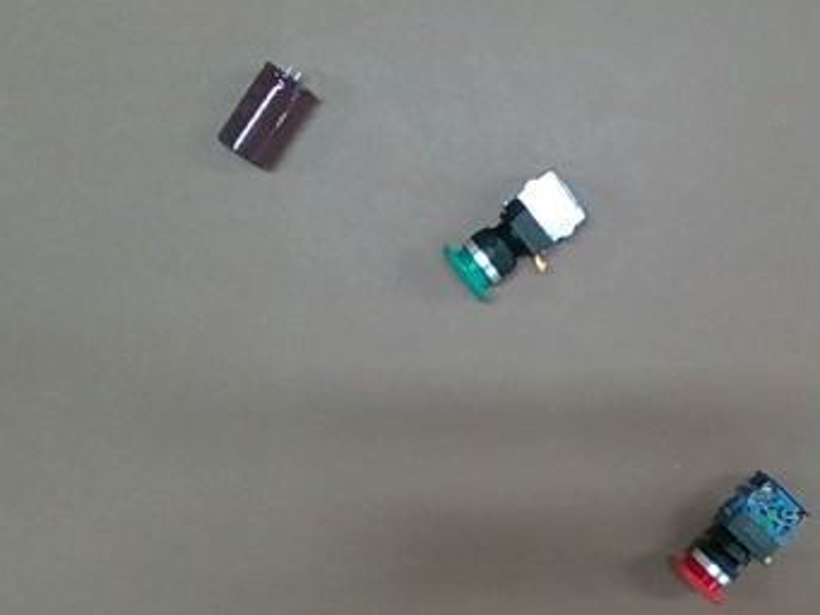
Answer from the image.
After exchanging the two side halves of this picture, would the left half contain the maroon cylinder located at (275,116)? no
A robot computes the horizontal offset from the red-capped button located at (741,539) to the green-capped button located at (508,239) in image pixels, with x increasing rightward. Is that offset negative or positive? negative
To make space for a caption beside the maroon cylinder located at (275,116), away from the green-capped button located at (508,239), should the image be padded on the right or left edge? left
